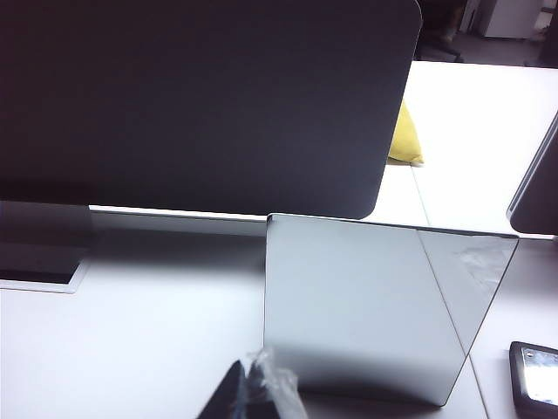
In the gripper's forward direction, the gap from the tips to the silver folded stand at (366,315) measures 7.6 inches.
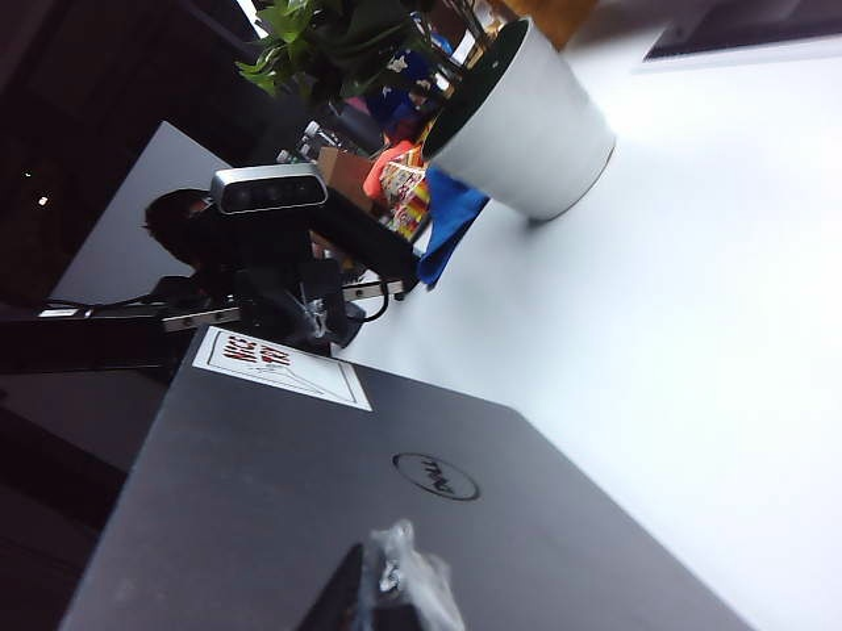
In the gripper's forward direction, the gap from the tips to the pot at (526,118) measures 16.1 inches.
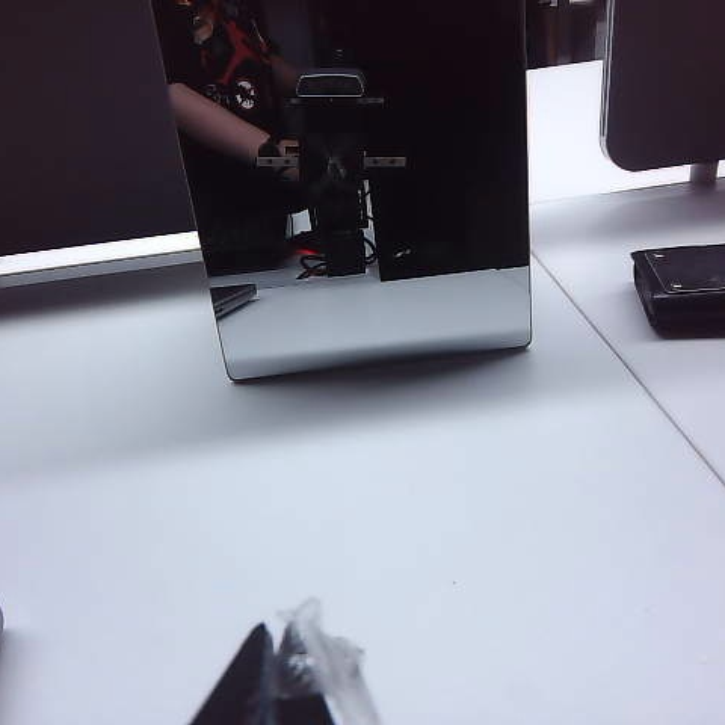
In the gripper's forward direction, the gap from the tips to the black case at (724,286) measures 13.0 inches.
